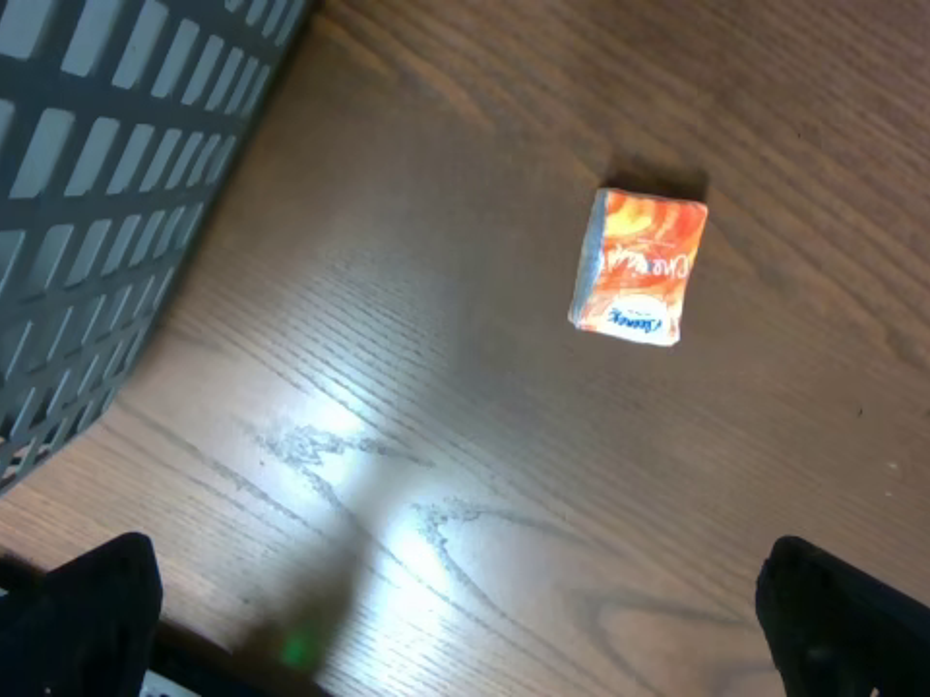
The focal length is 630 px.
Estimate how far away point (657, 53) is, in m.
0.322
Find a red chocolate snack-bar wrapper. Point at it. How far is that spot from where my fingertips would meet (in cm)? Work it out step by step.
Where the fingertips would meet: pixel (447, 573), depth ≈ 9.5 cm
Red chocolate snack-bar wrapper: pixel (646, 229), depth ≈ 31.6 cm
Forward = object depth − fingertip depth = 31.6 − 9.5 = 22.1 cm
Right of the fingertips ≈ 9.8 cm
Down from the fingertips ≈ -9.5 cm
Total distance = √(forward² + right² + down²) = √(22.1² + 9.8² + (-9.5)²) = 26.0 cm
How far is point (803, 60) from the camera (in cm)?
31.8
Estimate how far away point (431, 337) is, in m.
0.363
